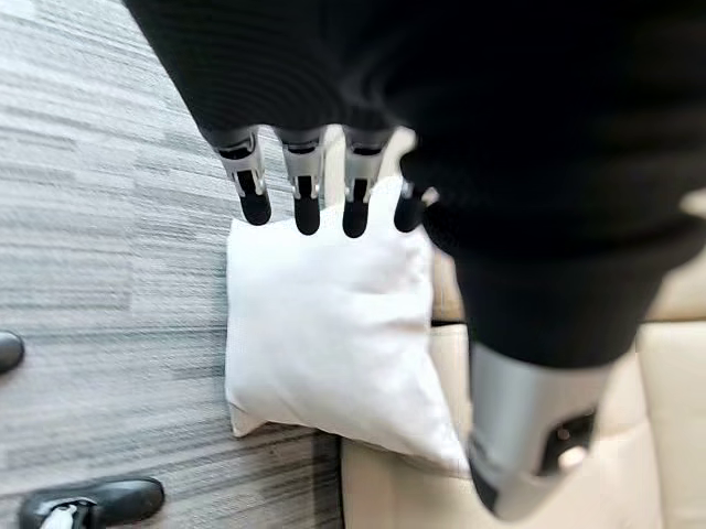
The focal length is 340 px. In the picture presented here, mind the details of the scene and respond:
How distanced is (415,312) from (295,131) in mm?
391

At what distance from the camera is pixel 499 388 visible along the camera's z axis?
0.068 meters

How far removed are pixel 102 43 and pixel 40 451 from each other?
0.677 metres

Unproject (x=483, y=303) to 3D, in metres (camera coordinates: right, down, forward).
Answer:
(0.023, 0.004, 0.066)

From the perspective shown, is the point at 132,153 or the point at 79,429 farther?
the point at 132,153

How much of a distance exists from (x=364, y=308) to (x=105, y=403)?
0.436m

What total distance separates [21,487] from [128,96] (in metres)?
0.638

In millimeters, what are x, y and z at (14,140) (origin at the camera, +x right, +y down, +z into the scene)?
(-526, -220, 522)

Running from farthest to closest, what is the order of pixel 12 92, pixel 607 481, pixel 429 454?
pixel 607 481, pixel 12 92, pixel 429 454

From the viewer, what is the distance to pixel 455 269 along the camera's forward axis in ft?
0.233

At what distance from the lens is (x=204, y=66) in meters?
0.074

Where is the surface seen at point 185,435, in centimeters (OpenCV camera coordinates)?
(-29.9, 26.0, 59.6)

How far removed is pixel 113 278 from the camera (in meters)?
0.569

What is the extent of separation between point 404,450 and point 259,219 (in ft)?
1.283

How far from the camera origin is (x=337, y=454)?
76.0 centimetres

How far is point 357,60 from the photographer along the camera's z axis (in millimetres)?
63

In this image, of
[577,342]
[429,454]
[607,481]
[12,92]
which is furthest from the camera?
[607,481]

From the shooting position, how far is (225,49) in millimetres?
68

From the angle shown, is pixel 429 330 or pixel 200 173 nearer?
pixel 429 330

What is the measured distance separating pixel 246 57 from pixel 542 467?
10.1 cm

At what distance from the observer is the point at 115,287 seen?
56.9 cm

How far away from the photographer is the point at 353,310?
18.28 inches

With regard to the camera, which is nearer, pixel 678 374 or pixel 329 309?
pixel 329 309
